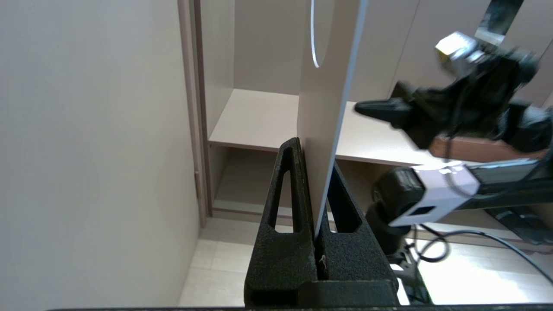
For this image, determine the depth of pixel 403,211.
435 millimetres
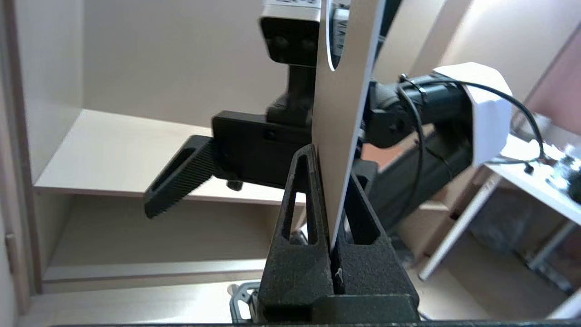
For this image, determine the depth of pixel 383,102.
274 millimetres
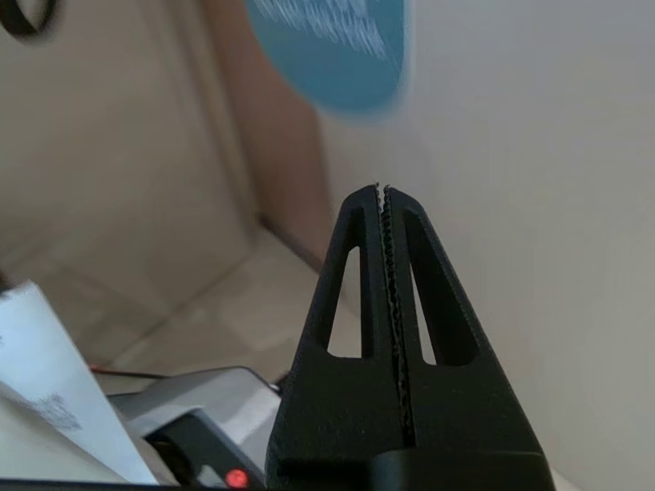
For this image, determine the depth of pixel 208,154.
898 millimetres
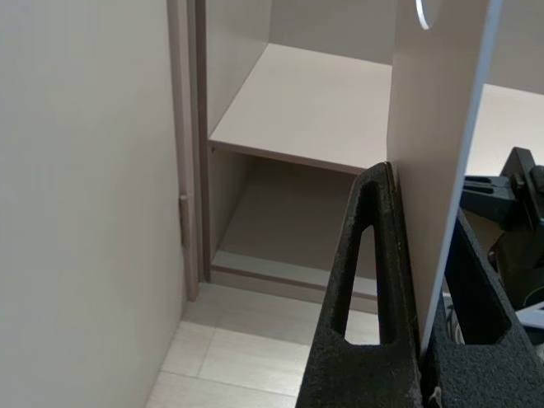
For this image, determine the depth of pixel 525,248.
340 millimetres
